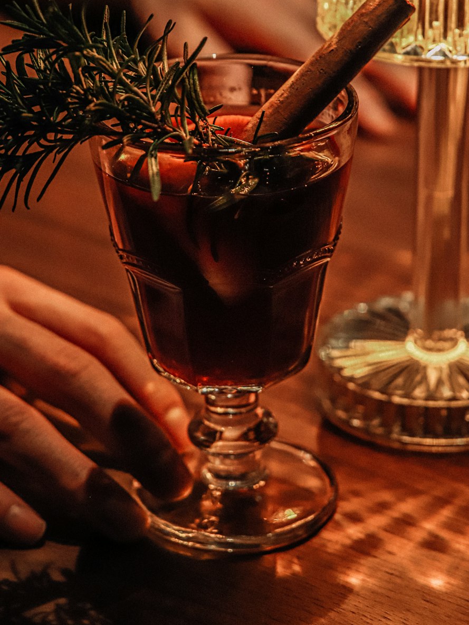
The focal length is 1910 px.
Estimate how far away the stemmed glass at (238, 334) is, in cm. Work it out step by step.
Edges: (235, 54), (235, 554)
Real span ≈ 17.2 cm
Span in pixels = 554 − 54 = 500 px
Depth = focal length × real span ÷ span in pixels = 1910 × 17.2 ÷ 500 = 65.7 cm
